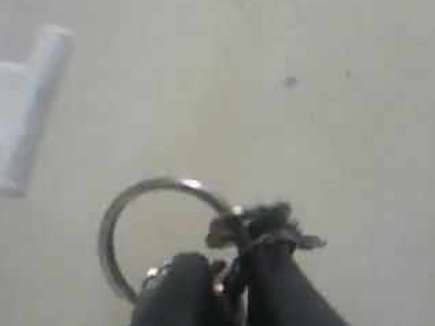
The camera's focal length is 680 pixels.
<question>Give me the depth of the spot at pixel column 87, row 307.</question>
<answer>Roughly 21.2 centimeters</answer>
<question>the camera and the spot at pixel column 76, row 273 less than 50 centimeters apart?</question>
<answer>Yes</answer>
<question>Estimate how far from the lens the small silver metal keys seen at column 147, row 235 is.</question>
<answer>Roughly 21.1 centimeters</answer>
<question>Give me the depth of the spot at pixel column 242, row 119.</question>
<answer>Roughly 20.9 centimeters</answer>
<question>How far back from the lens is the spot at pixel column 10, row 191?</question>
<answer>Roughly 24.2 centimeters</answer>
<question>The spot at pixel column 129, row 13 is how far from the camera?</question>
<answer>Roughly 24.6 centimeters</answer>
<question>The spot at pixel column 93, row 198 is less than 10 centimeters from camera, true?</question>
<answer>No</answer>
